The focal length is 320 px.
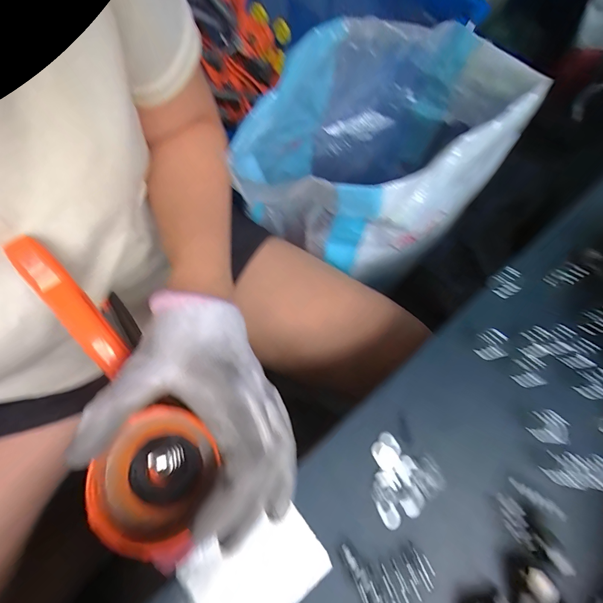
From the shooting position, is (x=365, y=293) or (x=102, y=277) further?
(x=365, y=293)

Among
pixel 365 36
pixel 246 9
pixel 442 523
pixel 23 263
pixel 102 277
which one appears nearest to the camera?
pixel 23 263

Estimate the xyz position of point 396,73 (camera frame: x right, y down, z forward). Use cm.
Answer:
(12.5, -29.9, 42.2)

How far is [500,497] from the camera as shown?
0.220 meters

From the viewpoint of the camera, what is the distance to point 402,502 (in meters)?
0.213

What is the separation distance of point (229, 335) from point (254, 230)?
25.7cm

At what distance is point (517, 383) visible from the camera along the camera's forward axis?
247 mm

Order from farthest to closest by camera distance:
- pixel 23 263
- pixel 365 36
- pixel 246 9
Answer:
1. pixel 246 9
2. pixel 365 36
3. pixel 23 263

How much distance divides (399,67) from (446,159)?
20.7 centimetres

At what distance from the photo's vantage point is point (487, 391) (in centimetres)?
24.8

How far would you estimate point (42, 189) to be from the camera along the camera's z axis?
0.184m

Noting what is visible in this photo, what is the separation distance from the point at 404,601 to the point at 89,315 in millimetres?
252

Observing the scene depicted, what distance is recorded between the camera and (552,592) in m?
0.192

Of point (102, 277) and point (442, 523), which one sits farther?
point (102, 277)

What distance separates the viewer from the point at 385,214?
0.314 meters

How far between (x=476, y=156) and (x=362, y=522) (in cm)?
34.3

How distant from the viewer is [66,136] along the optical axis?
17.7 centimetres

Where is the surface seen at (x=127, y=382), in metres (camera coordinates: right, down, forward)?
(-0.092, 0.043, 0.172)

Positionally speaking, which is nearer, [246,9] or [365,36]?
[365,36]

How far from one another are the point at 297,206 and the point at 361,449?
11.98 inches

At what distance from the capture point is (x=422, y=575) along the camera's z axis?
0.192m

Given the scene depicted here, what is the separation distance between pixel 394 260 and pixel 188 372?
316mm

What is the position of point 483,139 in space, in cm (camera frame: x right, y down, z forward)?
(17.7, -15.7, 31.4)
